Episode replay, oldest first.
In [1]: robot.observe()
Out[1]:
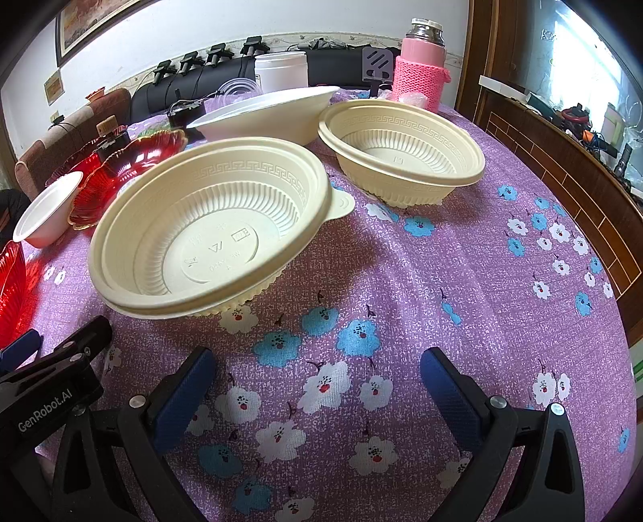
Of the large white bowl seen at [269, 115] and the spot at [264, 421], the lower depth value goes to the spot at [264, 421].
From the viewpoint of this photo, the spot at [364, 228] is 14.5 centimetres away.
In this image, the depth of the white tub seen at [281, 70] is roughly 25.3 centimetres.
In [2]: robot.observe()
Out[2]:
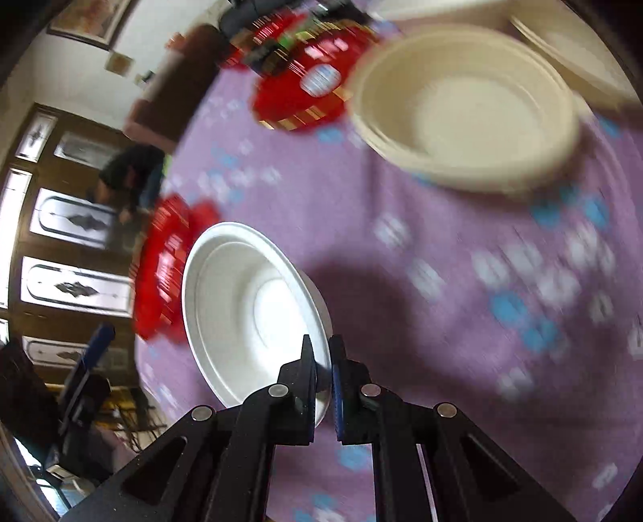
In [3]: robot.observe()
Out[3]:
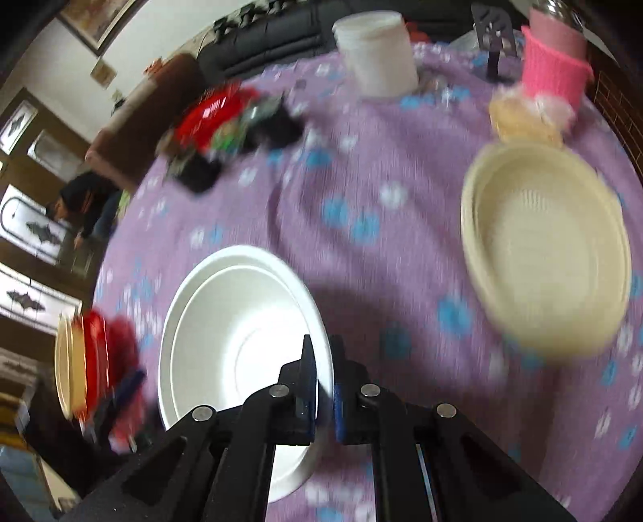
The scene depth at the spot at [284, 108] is 22.3 centimetres.
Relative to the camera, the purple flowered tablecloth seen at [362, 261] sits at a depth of 17.3 centimetres.
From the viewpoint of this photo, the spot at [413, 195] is 17.2 centimetres away.
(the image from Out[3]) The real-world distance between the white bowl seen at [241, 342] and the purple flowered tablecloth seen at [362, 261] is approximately 10.2 centimetres.
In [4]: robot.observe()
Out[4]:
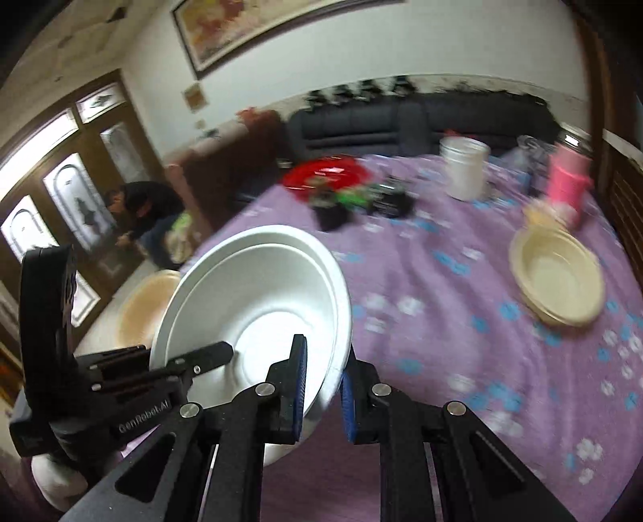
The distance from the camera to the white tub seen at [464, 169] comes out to 33.5 centimetres.
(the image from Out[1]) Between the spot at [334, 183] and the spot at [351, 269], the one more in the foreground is the spot at [351, 269].
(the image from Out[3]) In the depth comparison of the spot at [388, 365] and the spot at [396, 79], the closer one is the spot at [388, 365].
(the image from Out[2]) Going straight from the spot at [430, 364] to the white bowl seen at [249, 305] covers 11.7 centimetres.
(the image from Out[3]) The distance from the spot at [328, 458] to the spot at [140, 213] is 46.0 centimetres.
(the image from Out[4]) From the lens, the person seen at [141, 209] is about 152.8 centimetres away.
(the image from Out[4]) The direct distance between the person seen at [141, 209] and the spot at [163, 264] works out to 52.6 centimetres.
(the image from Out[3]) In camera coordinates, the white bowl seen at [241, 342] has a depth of 16.2 centimetres.
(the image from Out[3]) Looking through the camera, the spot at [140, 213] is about 35.1 centimetres away.
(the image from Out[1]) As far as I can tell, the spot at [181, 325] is 11.5 centimetres from the camera.
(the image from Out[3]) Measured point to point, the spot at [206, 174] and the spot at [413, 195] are 24.9 centimetres apart.
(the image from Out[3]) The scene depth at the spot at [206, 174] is 27.2 centimetres.
